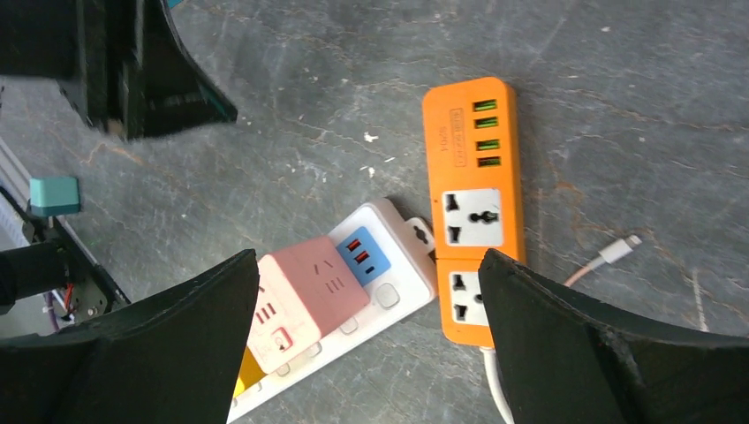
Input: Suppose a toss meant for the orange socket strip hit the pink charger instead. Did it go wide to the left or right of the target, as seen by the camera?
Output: left
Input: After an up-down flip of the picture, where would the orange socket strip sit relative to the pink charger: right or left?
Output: right
